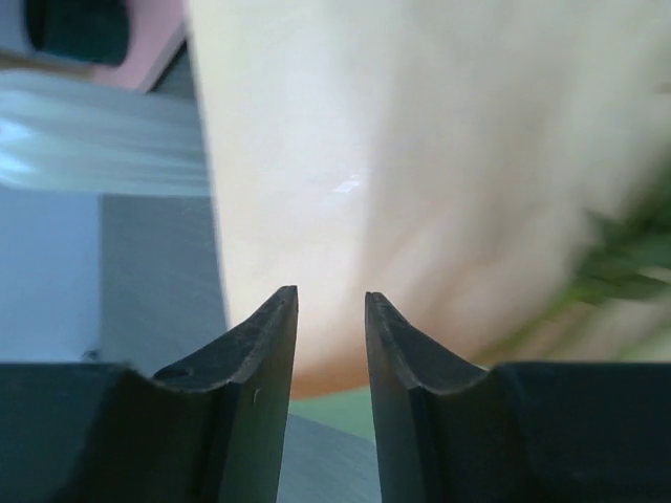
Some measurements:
Question: Need the closer of the spot at (239, 400) and the spot at (96, 235) to the camera.
A: the spot at (96, 235)
B: the spot at (239, 400)
Answer: B

Question: How far back from the lens is the spot at (39, 173)?
A: 25.8 cm
B: 12.7 cm
C: 52.3 cm
Answer: A

Question: Could you estimate how far the spot at (645, 97) is from the camera?
A: 20.9 cm
B: 29.7 cm
C: 60.1 cm
D: 42.3 cm
Answer: A

Question: What is the distance between the camera and the spot at (622, 316)?
A: 34.9 cm
B: 22.3 cm
Answer: B

Question: What's the depth to the spot at (387, 475)?
A: 8.7 cm
B: 15.9 cm
Answer: A

Question: how far away is the spot at (175, 70) from the camera in this shot
A: 14.0 cm
B: 47.6 cm
C: 7.6 cm
D: 25.8 cm
Answer: B

